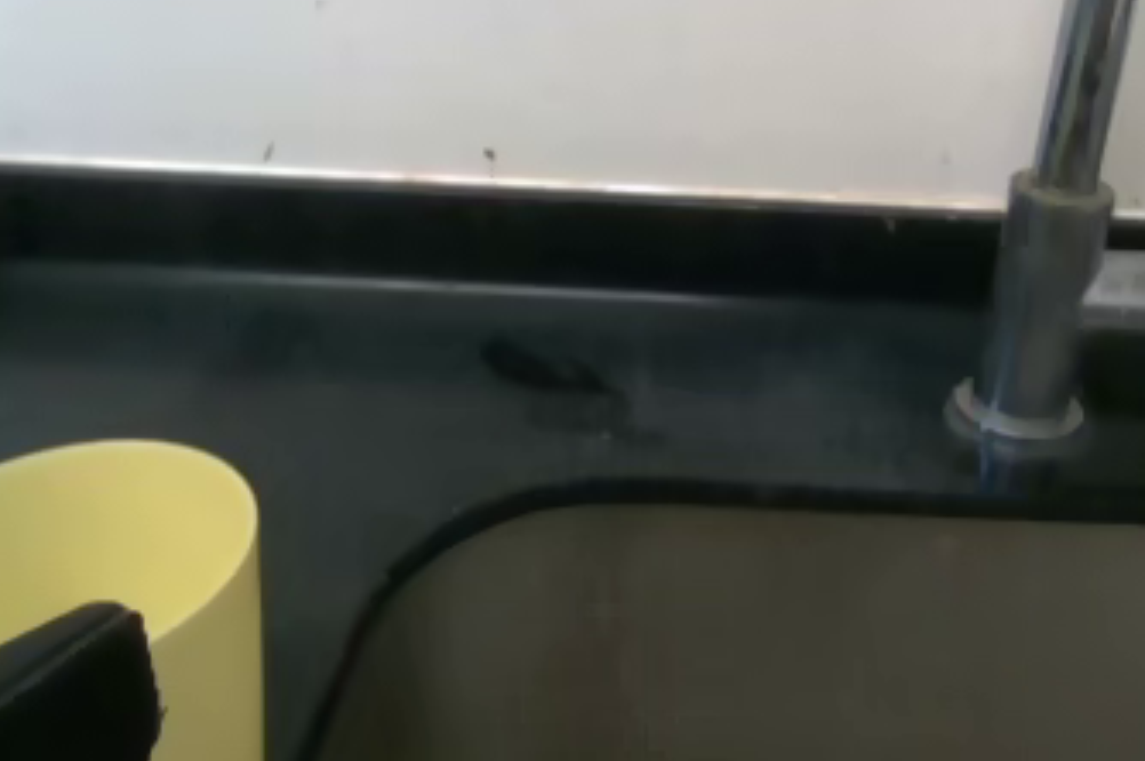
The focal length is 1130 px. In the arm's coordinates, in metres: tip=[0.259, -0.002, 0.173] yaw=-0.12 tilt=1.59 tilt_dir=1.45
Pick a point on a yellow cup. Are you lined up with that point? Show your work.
Yellow cup: pixel (203, 701)
Going straight down, the gripper lands: below the picture
Gap right in the picture ≈ -0.100 m
Gap up in the picture ≈ 0.090 m
Picture right, in the arm's axes = (cos(yaw), sin(yaw)) = (cos(-0.12), sin(-0.12)) = (0.993, -0.120)
Picture up, in the arm's axes = (-sin(yaw), cos(yaw)) = (0.120, 0.993)
Move = gap right · picture right + gap up · picture up = -0.100 · (0.993, -0.120) + 0.090 · (0.120, 0.993) = (-0.088, 0.101) m
Goal = tip + move = (0.259, -0.002) + (-0.088, 0.101) = (0.171, 0.099) m
Length of the move = √((-0.088)² + 0.101²) = 0.134 m
Lined up (within 0.02 m)? 0.134 ≥ 0.02, so no
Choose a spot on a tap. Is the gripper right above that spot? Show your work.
Tap: pixel (1091, 80)
Going straight down, the gripper lands: below the picture
Gap right in the picture ≈ 0.128 m
Gap up in the picture ≈ 0.303 m
Picture right, in the arm's axes = (cos(yaw), sin(yaw)) = (cos(-0.12), sin(-0.12)) = (0.993, -0.120)
Picture up, in the arm's axes = (-sin(yaw), cos(yaw)) = (0.120, 0.993)
Move = gap right · picture right + gap up · picture up = 0.128 · (0.993, -0.120) + 0.303 · (0.120, 0.993) = (0.163, 0.286) m
Goal = tip + move = (0.259, -0.002) + (0.163, 0.286) = (0.422, 0.284) m
Length of the move = √(0.163² + 0.286²) = 0.329 m
Lined up (within 0.02 m)? 0.329 ≥ 0.02, so no
